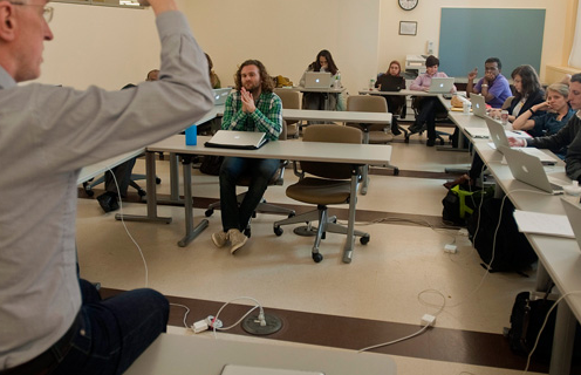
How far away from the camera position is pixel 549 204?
255 centimetres

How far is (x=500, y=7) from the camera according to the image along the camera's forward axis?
9.50 meters

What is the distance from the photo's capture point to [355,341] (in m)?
2.66

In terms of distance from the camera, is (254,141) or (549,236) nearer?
(549,236)

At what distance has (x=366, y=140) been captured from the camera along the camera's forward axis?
217 inches

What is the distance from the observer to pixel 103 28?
23.5 feet

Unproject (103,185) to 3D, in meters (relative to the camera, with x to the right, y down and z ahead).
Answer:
(-1.95, -0.02, 5.40)

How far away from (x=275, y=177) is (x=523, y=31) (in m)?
7.32

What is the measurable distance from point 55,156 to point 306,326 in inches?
83.0

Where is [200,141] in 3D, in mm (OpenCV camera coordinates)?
(-715, -373, 4089)

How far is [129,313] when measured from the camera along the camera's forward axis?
4.60 feet

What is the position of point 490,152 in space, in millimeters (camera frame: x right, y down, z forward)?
(1464, -257, 3754)

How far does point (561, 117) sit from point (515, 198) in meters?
2.09

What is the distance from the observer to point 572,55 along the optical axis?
8.75m

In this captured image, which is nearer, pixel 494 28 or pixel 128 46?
pixel 128 46

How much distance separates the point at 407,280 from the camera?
3.34 meters

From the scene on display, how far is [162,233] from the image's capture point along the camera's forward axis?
4.12 metres

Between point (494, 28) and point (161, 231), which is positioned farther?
point (494, 28)

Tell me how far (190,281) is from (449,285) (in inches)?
64.5

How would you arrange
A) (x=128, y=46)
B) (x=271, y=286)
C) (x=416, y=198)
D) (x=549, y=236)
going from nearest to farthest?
(x=549, y=236)
(x=271, y=286)
(x=416, y=198)
(x=128, y=46)

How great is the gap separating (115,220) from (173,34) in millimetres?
3599

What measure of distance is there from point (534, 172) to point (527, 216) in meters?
0.56

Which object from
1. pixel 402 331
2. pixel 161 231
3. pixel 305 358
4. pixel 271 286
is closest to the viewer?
pixel 305 358
